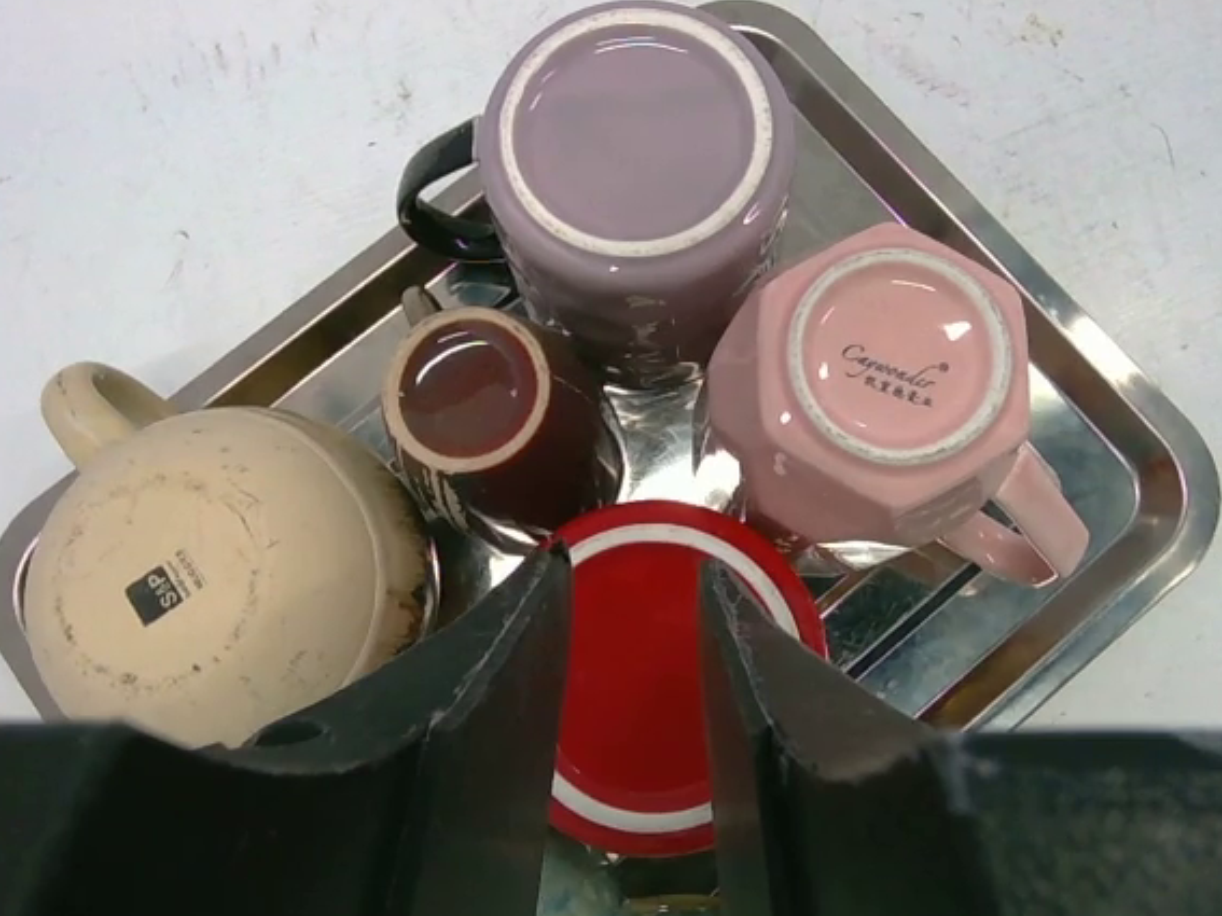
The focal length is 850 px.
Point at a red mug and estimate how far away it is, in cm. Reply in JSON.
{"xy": [630, 692], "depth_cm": 19.1}
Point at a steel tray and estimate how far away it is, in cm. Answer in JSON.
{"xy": [1134, 455], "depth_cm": 27.9}
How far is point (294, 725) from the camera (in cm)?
7.6
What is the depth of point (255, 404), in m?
0.289
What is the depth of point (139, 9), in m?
0.323
